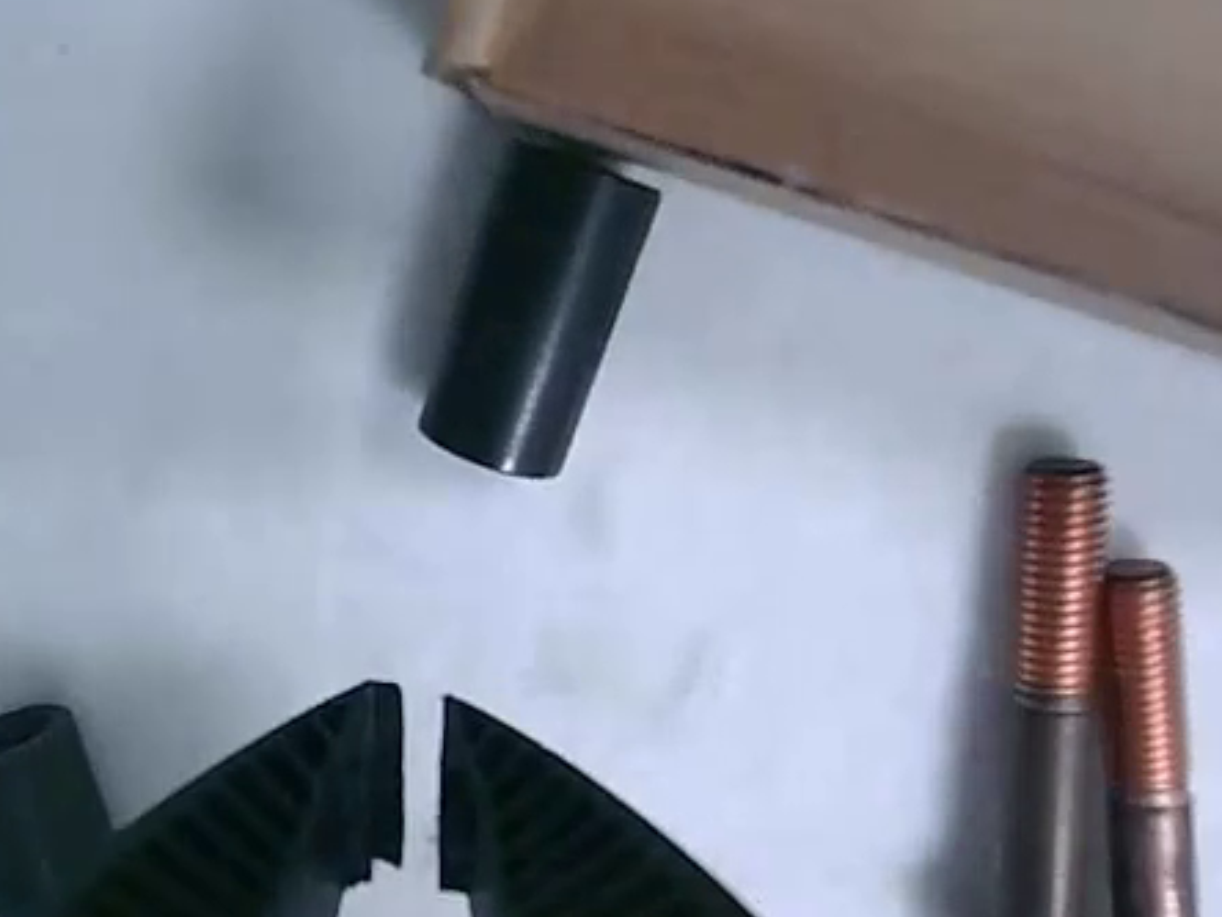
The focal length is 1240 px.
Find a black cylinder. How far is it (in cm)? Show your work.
Location: (568, 227)
Endpoints: (480, 465), (590, 159)
Span in the image = √((590 − 480)² + (465 − 159)²) = 325 px
Actual span ≈ 3.7 cm
Depth = focal length × actual span / span in the image = 1240 × 3.7 / 325 = 14.1 cm
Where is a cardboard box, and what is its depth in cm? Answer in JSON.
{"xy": [1069, 83], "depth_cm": 14.2}
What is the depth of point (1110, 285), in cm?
11.0
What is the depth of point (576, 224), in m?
0.139
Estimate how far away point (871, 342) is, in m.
0.153
